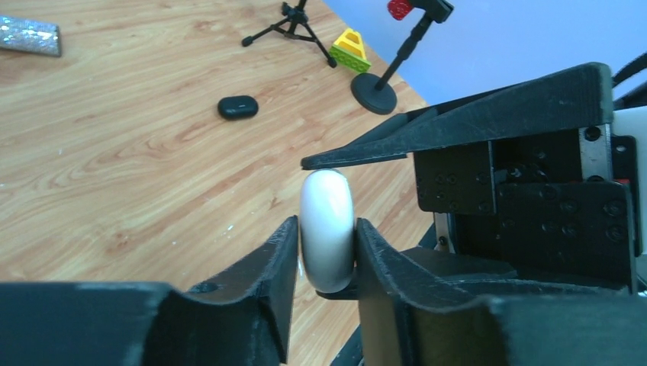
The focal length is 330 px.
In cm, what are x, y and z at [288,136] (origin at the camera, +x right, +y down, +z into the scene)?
(-7.0, -8.3, 55.8)

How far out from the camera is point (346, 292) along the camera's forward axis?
0.497 feet

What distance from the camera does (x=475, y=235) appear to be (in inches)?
7.45

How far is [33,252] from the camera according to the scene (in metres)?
0.332

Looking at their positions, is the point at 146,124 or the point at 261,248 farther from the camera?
the point at 146,124

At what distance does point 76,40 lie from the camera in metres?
0.476

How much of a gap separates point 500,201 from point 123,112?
48.2 centimetres

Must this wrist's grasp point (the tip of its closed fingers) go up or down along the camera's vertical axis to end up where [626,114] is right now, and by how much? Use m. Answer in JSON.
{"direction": "up", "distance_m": 0.045}

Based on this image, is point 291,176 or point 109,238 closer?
point 109,238

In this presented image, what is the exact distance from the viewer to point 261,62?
0.623m

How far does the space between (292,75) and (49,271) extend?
484mm

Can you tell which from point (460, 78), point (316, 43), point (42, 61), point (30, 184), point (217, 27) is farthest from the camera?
point (460, 78)

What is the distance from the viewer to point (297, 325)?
16.03 inches

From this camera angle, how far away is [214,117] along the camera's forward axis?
1.682ft

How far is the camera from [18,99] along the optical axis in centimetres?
40.1

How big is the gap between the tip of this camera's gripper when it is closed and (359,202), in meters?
0.407

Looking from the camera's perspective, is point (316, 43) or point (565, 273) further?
point (316, 43)

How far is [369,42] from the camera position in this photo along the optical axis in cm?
87.5

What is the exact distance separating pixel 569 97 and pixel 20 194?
19.05 inches

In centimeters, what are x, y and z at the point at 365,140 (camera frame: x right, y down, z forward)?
(1.9, -2.5, 17.9)

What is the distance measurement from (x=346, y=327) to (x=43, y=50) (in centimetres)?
54.2

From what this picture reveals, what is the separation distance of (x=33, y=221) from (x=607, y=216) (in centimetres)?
47.5

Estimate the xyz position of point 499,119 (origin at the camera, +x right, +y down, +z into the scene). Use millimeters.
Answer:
(68, -27, 132)

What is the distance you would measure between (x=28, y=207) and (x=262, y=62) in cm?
42.4

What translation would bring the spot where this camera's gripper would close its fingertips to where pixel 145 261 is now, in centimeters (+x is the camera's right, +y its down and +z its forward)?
(-20.8, 6.8, 22.2)

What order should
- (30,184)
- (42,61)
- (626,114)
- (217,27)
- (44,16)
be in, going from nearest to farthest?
(626,114), (30,184), (42,61), (44,16), (217,27)

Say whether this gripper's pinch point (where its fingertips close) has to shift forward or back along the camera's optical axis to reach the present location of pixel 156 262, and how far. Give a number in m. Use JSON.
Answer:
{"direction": "forward", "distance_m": 0.227}
